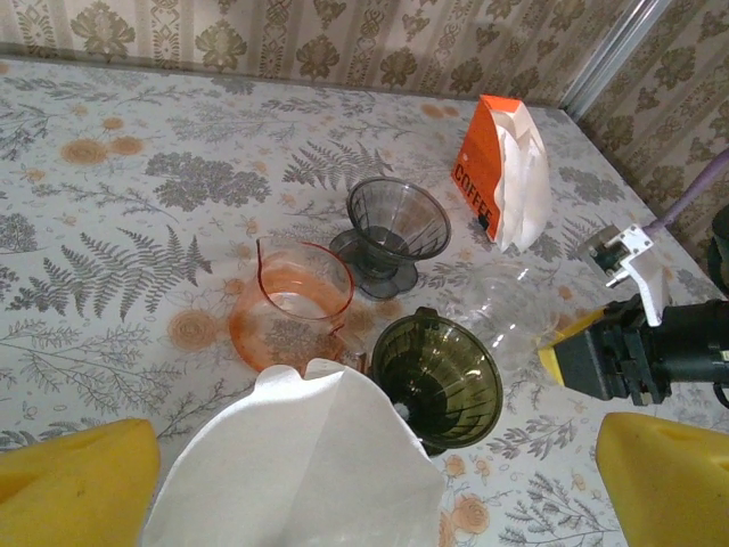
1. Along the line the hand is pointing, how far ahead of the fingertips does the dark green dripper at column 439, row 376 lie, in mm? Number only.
239
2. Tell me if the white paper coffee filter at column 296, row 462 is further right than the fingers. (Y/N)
N
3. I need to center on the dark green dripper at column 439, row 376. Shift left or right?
right
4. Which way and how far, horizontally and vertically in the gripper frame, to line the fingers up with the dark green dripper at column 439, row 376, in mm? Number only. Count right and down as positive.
(59, 176)
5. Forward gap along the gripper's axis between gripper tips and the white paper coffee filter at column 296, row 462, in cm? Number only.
6.8
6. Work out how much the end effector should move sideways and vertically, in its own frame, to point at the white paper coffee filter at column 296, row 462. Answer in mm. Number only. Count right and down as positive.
(-33, 86)
